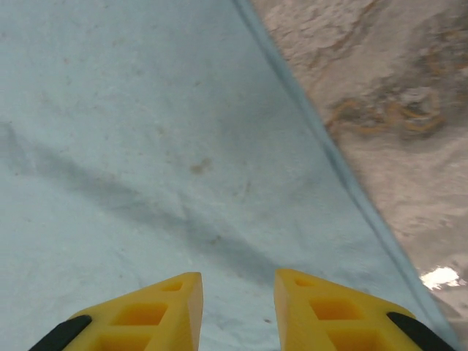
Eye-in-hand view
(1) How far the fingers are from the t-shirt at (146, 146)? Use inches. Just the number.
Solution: 4.3
